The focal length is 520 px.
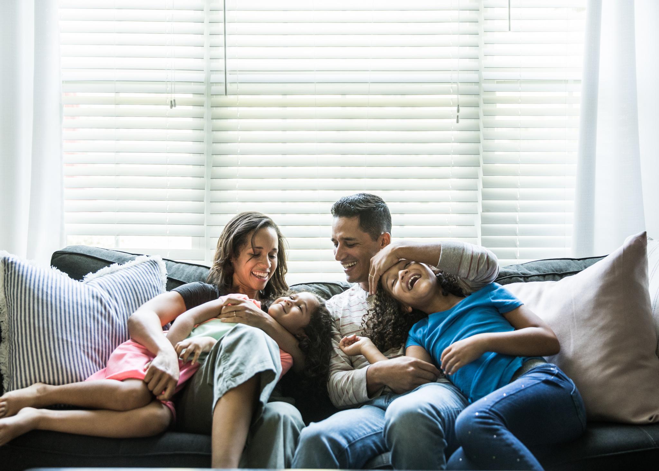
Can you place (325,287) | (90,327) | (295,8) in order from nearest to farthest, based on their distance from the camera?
(90,327) < (325,287) < (295,8)

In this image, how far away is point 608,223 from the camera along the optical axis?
2.38 m

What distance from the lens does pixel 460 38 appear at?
254 centimetres

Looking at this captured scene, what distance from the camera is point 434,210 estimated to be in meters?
2.53

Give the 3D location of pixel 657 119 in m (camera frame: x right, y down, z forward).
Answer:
(1.51, -0.53, 2.40)

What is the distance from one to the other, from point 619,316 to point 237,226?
52.6 inches

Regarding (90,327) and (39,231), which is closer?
(90,327)

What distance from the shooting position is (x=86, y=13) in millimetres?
2514

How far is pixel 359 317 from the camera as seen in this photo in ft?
6.13

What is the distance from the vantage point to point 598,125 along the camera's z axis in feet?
7.92

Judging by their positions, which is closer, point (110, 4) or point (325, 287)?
point (325, 287)

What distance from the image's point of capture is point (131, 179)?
2.53 metres

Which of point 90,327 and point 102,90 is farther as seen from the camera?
point 102,90

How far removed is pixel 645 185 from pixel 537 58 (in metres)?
0.79

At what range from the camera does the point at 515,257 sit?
99.2 inches

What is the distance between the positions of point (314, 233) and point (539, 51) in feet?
4.62

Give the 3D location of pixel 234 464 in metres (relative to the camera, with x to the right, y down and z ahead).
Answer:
(-0.24, 0.57, 1.30)

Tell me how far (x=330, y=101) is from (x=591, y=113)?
121cm

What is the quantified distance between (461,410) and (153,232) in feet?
5.54

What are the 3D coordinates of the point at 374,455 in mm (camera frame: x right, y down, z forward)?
(120, 589, 1397)

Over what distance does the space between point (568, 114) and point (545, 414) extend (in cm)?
168

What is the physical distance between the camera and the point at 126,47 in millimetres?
2527

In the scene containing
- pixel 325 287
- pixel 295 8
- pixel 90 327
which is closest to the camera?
pixel 90 327
